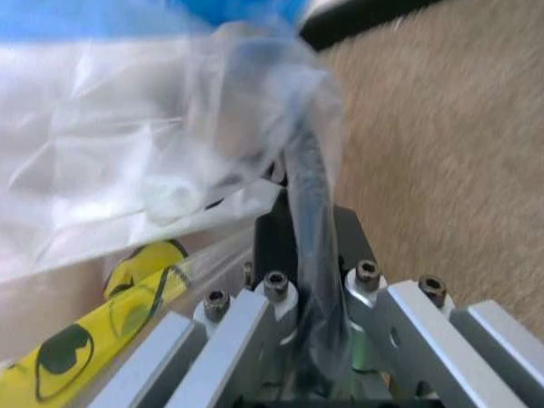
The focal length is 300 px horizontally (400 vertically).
Depth to the point at (486, 156), please.
Answer:
Roughly 0.307 m from the viewpoint.
How far is the point at (347, 1) from me, looking through this camera?
Answer:
Estimated at 0.375 m.
Tell me the distance from the camera to the carpet at pixel (451, 147).
Answer:
Its depth is about 0.325 m.
